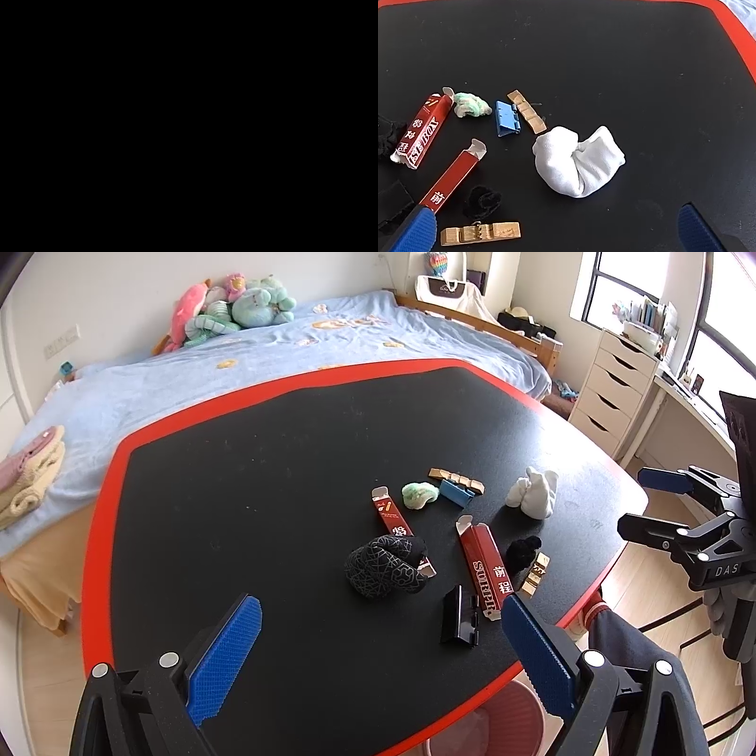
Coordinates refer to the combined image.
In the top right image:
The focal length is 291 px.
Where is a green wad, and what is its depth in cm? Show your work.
Pixel: (470, 105)
Endpoints: (454, 105), (488, 104)
Span in the image = sqrt((488 - 454)^2 + (105 - 104)^2) = 34 px
Physical span: about 3.3 cm
Depth = focal length * physical span / span in the image = 291 * 3.3 / 34 = 28.2 cm
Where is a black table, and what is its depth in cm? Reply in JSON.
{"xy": [649, 65], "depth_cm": 31.9}
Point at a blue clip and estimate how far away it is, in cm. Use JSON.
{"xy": [506, 118], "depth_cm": 25.8}
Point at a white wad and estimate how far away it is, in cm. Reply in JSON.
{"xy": [579, 159], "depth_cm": 20.3}
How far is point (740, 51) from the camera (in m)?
0.341
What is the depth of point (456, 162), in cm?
22.2
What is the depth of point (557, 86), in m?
0.298
